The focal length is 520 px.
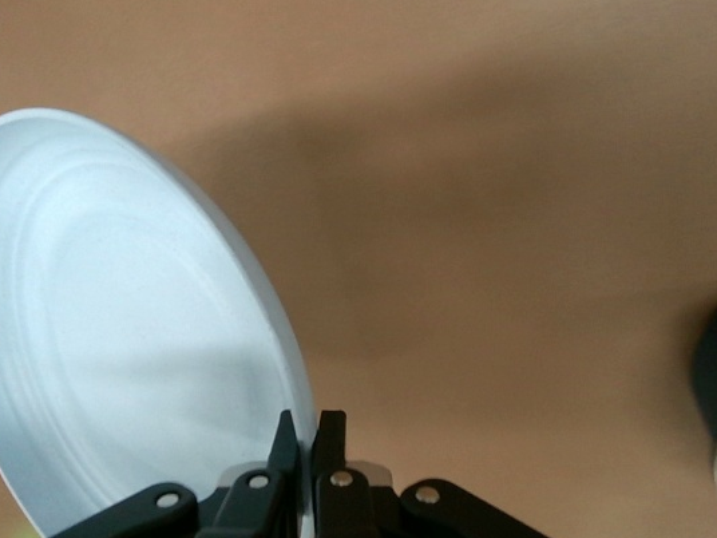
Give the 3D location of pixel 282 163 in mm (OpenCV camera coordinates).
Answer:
(-58, -81, 393)

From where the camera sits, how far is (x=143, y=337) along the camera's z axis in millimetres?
202

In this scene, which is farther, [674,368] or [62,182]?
[674,368]

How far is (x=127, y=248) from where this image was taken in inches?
7.44

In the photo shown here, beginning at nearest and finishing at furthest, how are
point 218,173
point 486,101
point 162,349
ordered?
point 162,349
point 486,101
point 218,173

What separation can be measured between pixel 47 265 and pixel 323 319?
256mm

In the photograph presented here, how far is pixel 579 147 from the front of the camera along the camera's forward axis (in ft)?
1.064

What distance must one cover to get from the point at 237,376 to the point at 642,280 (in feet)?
0.921

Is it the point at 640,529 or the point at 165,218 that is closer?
the point at 165,218

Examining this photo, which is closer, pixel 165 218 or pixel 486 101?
pixel 165 218

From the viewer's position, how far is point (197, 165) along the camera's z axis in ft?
1.366

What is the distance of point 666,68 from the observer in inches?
11.54

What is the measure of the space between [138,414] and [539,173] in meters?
0.273

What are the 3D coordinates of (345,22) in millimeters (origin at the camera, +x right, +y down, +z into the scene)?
(-8, -164, 337)

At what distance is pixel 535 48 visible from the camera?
30.9 cm

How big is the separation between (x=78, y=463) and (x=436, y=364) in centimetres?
27.0

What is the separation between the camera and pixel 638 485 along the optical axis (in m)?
0.409

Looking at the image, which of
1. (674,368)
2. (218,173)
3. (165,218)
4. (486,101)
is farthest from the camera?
(218,173)

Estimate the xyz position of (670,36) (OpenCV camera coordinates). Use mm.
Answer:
(175, -130, 286)

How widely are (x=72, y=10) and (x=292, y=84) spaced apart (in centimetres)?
19.5

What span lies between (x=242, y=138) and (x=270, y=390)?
261 mm

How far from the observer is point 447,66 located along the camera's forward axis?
1.080 ft

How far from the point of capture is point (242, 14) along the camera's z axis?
0.354m
